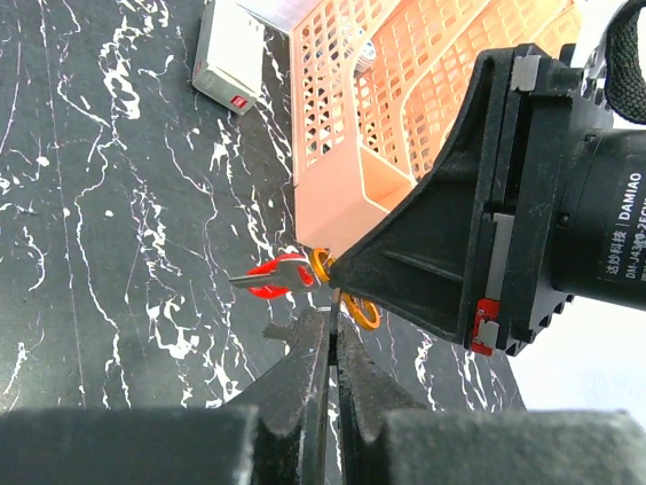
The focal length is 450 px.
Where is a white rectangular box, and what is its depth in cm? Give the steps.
Location: (230, 62)
Edge pixels: (197, 50), (261, 61)
Size in the image = √((261 − 197)² + (61 − 50)²) = 65 px
Real size ≈ 6.2 cm
Depth = focal length × real size ÷ size in the image = 450 × 6.2 ÷ 65 = 42.9 cm
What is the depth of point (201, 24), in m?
0.430
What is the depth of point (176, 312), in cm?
31.1
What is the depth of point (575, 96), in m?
0.122
